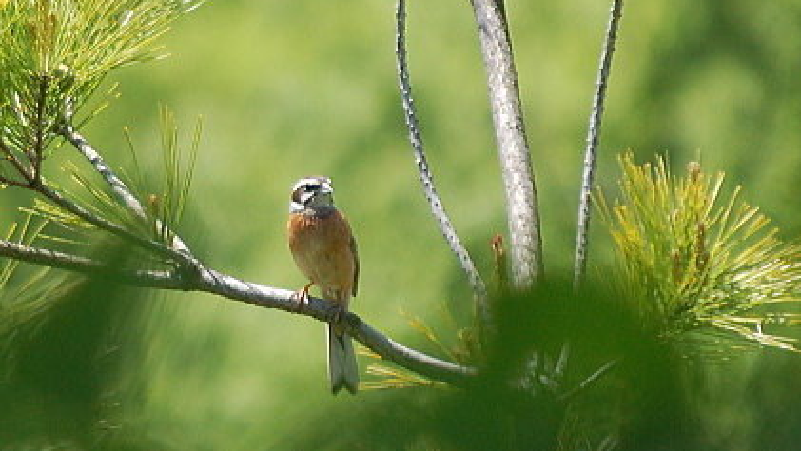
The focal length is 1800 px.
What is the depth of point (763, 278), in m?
0.911
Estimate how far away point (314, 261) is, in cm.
140.8
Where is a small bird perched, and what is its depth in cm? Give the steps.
Pixel: (326, 267)
Endpoints: (309, 177), (352, 392)
Size in the image = sqrt((352 - 309)^2 + (392 - 177)^2) = 219 px
Actual size: about 17.4 cm
Distance from the camera = focal length * actual size / size in the image = 1800 * 17.4 / 219 = 143.0 cm
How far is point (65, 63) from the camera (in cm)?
92.8
